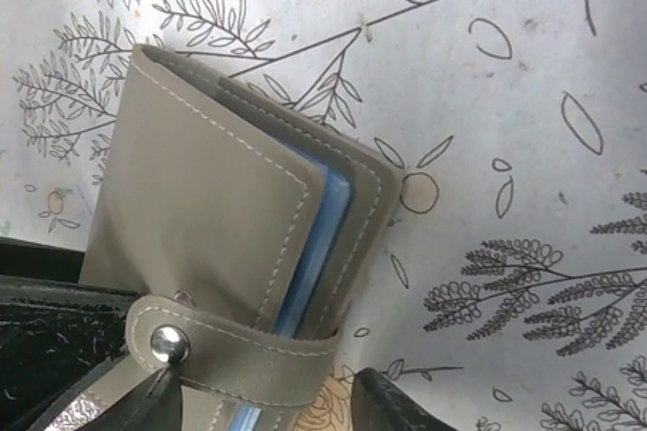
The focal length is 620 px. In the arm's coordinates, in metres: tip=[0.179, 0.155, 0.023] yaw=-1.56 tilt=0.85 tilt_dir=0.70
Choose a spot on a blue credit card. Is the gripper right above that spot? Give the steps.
Blue credit card: pixel (336, 199)
Where the gripper would land: (265, 382)
Gap right in the picture: about 0.014 m
Gap up in the picture: about 0.044 m
Picture right, in the arm's axes = (cos(yaw), sin(yaw)) = (cos(-1.56), sin(-1.56)) = (0.011, -1.000)
Picture up, in the arm's axes = (-sin(yaw), cos(yaw)) = (1.000, 0.011)
Move = gap right * picture right + gap up * picture up = 0.014 * (0.011, -1.000) + 0.044 * (1.000, 0.011) = (0.044, -0.014) m
New position = tip + move = (0.179, 0.155) + (0.044, -0.014) = (0.223, 0.141) m
Length of the move = sqrt(0.044^2 + (-0.014)^2) = 0.046 m
Lined up (within 0.02 m)? 0.046 >= 0.02, so no
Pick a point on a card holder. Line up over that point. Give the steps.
Card holder: pixel (211, 192)
Where the gripper would land: (265, 382)
Gap right in the picture: about -0.016 m
Gap up in the picture: about 0.045 m
Picture right, in the arm's axes = (cos(yaw), sin(yaw)) = (cos(-1.56), sin(-1.56)) = (0.011, -1.000)
Picture up, in the arm's axes = (-sin(yaw), cos(yaw)) = (1.000, 0.011)
Move = gap right * picture right + gap up * picture up = -0.016 * (0.011, -1.000) + 0.045 * (1.000, 0.011) = (0.045, 0.016) m
New position = tip + move = (0.179, 0.155) + (0.045, 0.016) = (0.224, 0.171) m
Length of the move = sqrt(0.045^2 + 0.016^2) = 0.048 m
Lined up before moving (within 0.02 m)? 0.048 >= 0.02, so no
